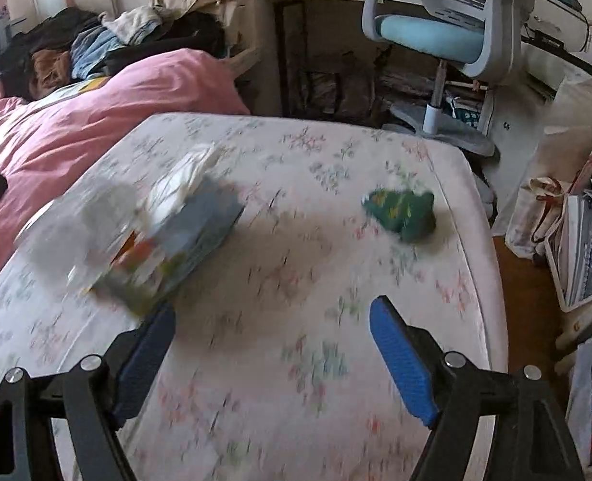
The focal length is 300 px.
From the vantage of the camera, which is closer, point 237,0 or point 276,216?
point 276,216

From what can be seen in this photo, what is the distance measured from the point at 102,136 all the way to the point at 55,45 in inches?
36.06

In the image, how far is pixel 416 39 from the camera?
19.75 inches

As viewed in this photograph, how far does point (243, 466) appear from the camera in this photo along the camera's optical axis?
0.437ft

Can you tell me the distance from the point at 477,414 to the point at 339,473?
120 millimetres

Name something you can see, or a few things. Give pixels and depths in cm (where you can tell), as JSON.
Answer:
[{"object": "tissue pack", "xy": [186, 240], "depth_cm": 19.1}, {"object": "bottle", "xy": [95, 221]}, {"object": "small green wrapper", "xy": [400, 211], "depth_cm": 23.7}]

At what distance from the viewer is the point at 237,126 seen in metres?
0.375

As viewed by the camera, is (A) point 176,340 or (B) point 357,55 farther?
(B) point 357,55

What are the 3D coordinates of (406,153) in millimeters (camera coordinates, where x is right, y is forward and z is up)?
(135, 329, 102)

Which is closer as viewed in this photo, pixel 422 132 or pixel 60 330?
pixel 60 330

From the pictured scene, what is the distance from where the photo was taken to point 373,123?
3.974ft

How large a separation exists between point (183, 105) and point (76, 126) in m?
0.204

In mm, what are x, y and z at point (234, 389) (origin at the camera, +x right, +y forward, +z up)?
(-37, 168, -95)

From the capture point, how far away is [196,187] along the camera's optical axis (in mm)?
199

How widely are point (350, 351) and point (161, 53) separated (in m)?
0.797

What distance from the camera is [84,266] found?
0.481 feet

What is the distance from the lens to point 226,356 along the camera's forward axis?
18.3 centimetres

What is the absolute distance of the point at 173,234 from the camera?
0.612ft
